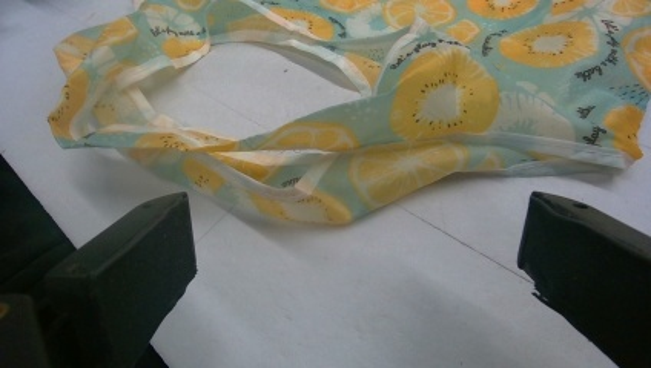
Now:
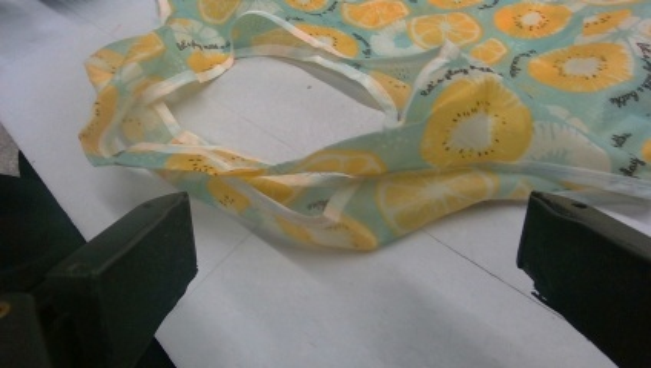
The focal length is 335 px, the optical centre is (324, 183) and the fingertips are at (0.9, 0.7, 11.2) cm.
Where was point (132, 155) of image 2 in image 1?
[102, 136]
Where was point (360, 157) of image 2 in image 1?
[330, 129]
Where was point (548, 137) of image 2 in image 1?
[514, 107]
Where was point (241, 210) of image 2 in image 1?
[216, 190]
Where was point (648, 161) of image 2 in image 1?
[609, 130]
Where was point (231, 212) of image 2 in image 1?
[206, 192]
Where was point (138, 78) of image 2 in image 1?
[110, 63]
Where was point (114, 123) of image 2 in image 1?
[86, 108]
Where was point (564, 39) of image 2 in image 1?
[533, 18]
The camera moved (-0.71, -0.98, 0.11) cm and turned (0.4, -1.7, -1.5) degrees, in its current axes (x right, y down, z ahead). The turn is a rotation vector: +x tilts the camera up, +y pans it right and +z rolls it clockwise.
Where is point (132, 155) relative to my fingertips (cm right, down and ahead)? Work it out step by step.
Same point in image 1: (102, 136)
Lens distortion: small
With the camera's turn undone = (102, 136) rotated by (-0.4, 1.7, 1.5) degrees = (117, 134)
Shift in y = 134 - 155 = -21 px
Pixels from centre = 134 - 183 = -49 px
Depth = (focal length * move down - pixels from centre * move ahead) / shift = (335 * (-0.98) - (-49) * 0.11) / (-21) = (-328.3 - (-5.39)) / (-21) = -322.91 / (-21) = 15.4 cm
Right of the camera = (x - centre x) * depth / focal length = (132 - 324) * 15.4 / 335 = -8.8 cm
Down from the camera = (y - centre y) * depth / focal length = (155 - 183) * 15.4 / 335 = -1.3 cm
Offset = (right, down, depth) - fingertips = (-8.8, -1.3, 15.4) - (0.9, 0.7, 11.2) = (-9.7, -2.0, 4.2) cm
Between the fingers? no
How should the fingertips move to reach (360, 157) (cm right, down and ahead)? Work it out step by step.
Same point in image 1: (330, 129)
Lens distortion: small
With the camera's turn undone = (330, 129) rotated by (-0.4, 1.7, 1.5) degrees = (341, 132)
Shift in y = 132 - 157 = -25 px
Pixels from centre = 132 - 183 = -51 px
Depth = (focal length * move down - pixels from centre * move ahead) / shift = (335 * (-0.98) - (-51) * 0.11) / (-25) = (-328.3 - (-5.61)) / (-25) = -322.69 / (-25) = 12.9 cm
Right of the camera = (x - centre x) * depth / focal length = (360 - 324) * 12.9 / 335 = 1.4 cm
Down from the camera = (y - centre y) * depth / focal length = (157 - 183) * 12.9 / 335 = -1.0 cm
Offset = (right, down, depth) - fingertips = (1.4, -1.0, 12.9) - (0.9, 0.7, 11.2) = (0.5, -1.7, 1.7) cm
Between the fingers? no
